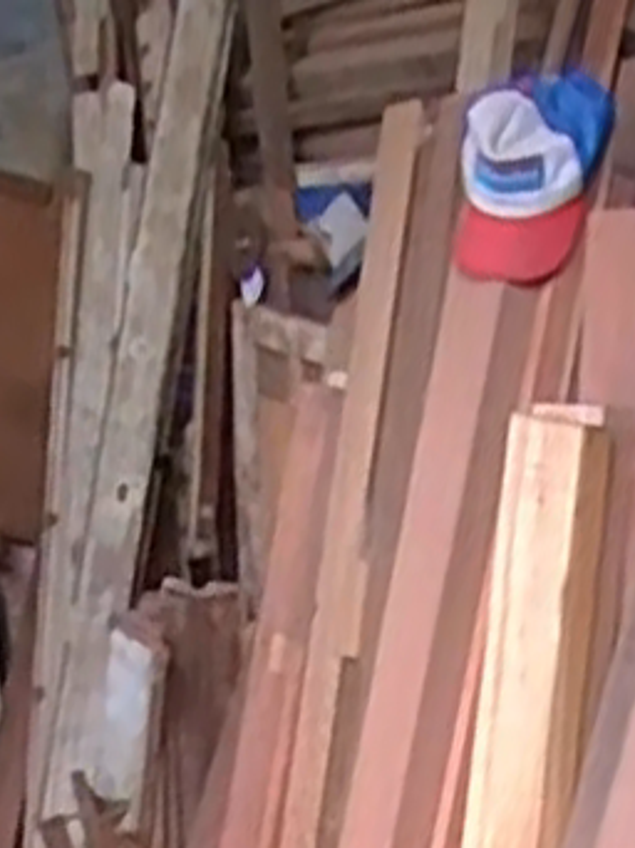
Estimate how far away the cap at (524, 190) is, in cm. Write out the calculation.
Edges: (533, 74), (533, 284)
Actual span ≈ 24.2 cm
Apparent span = 284 - 74 = 210 px
Focal length ≈ 1590 px
Depth = focal length · actual span / apparent span = 1590 · 24.2 / 210 = 183.2 cm
